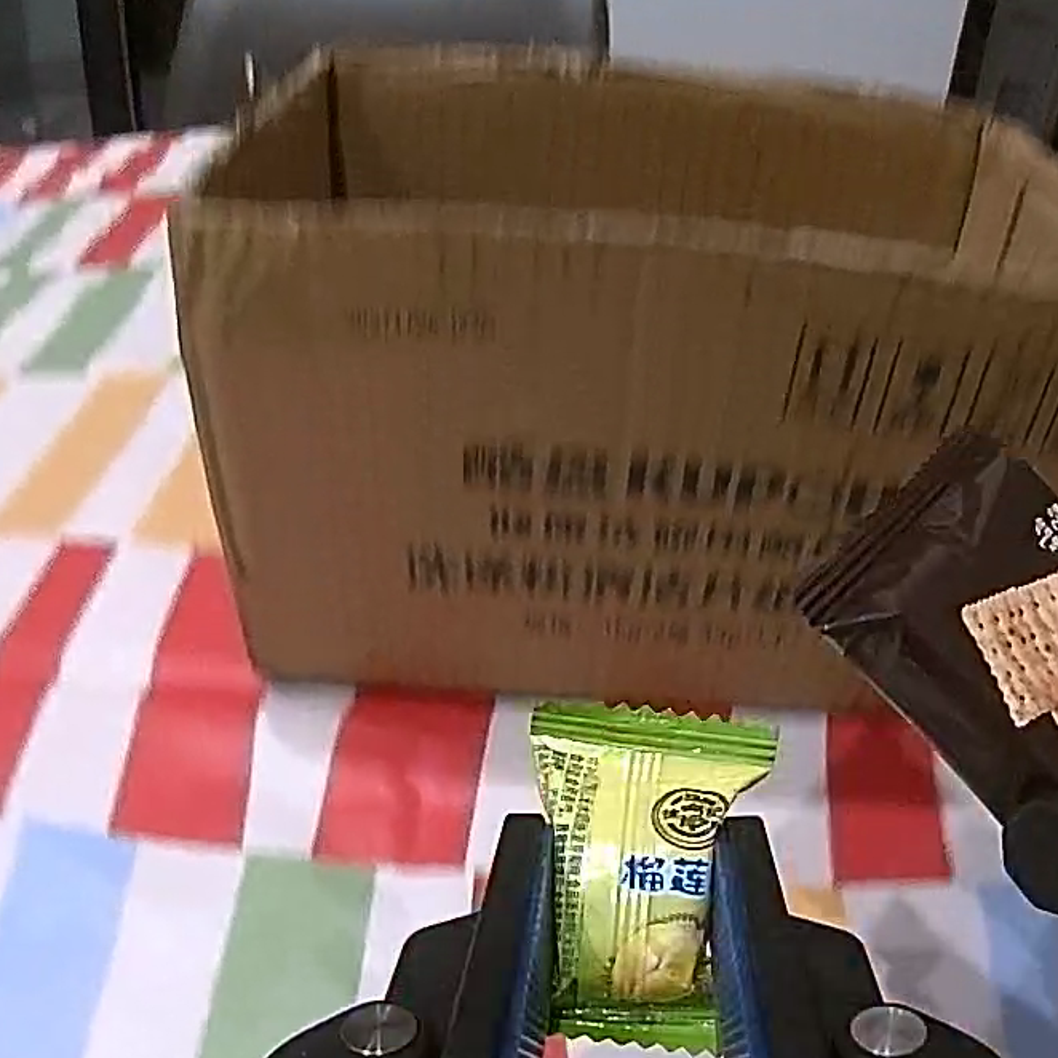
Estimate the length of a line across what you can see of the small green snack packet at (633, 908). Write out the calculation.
True span ≈ 4.1 cm
Endpoints: (619, 1040), (655, 711)
Apparent span = sqrt((655 - 619)^2 + (1040 - 711)^2) = 331 px
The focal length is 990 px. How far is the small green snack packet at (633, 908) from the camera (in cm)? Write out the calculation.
Distance from the camera = focal length * true span / apparent span = 990 * 4.1 / 331 = 12.3 cm
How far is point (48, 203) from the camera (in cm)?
53.9
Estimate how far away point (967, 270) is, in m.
0.189
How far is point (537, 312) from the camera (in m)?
0.197
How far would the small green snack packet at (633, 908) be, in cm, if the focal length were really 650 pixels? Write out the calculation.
Distance from the camera = focal length * true span / apparent span = 650 * 4.1 / 331 = 8.1 cm
